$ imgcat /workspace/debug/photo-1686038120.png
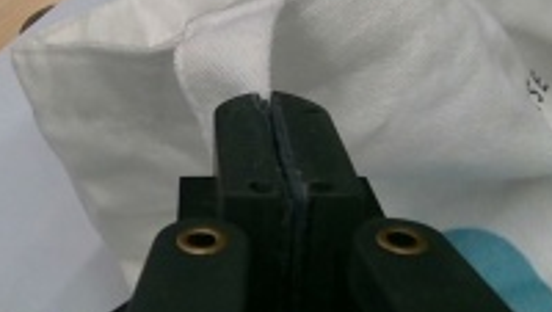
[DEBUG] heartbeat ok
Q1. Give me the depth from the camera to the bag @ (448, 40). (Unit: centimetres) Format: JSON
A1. {"answer_cm": 19.1}

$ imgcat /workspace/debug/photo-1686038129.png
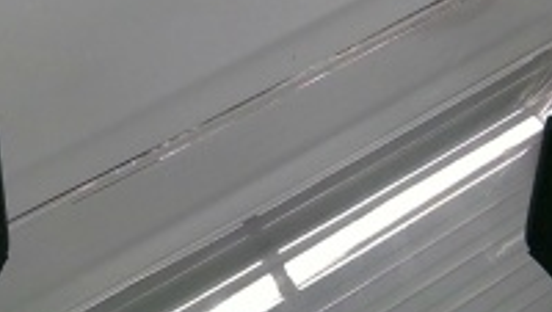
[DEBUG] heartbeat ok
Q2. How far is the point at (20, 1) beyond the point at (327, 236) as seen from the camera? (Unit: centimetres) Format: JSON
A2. {"answer_cm": 4.0}

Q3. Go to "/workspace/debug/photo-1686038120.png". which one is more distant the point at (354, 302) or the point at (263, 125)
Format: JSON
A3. {"answer": "point at (263, 125)"}

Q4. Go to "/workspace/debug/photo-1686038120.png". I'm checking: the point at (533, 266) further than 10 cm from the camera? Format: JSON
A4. {"answer": true}

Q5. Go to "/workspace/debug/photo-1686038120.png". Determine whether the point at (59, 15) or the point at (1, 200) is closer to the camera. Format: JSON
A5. {"answer": "point at (1, 200)"}

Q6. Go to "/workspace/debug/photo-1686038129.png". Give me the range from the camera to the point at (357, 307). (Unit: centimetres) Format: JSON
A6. {"answer_cm": 20.3}

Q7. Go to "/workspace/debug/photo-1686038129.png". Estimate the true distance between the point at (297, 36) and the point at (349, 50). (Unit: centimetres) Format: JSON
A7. {"answer_cm": 2.2}

